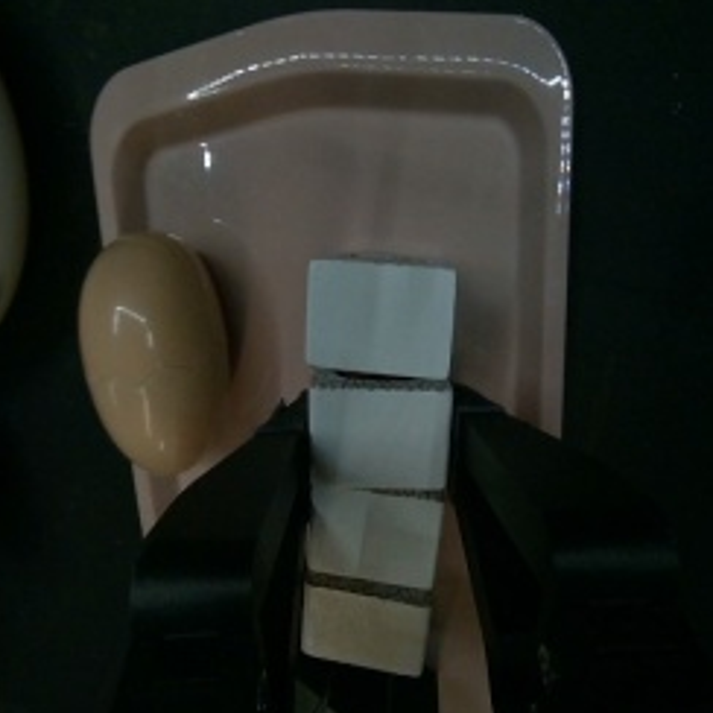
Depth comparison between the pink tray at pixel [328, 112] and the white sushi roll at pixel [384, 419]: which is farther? The pink tray.
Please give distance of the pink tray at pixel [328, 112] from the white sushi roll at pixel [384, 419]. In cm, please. 8.0 cm.
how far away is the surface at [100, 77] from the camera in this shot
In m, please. 0.165 m.
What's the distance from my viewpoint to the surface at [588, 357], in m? 0.152 m.
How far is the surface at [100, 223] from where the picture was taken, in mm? 176 mm.
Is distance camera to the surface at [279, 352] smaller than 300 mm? Yes.
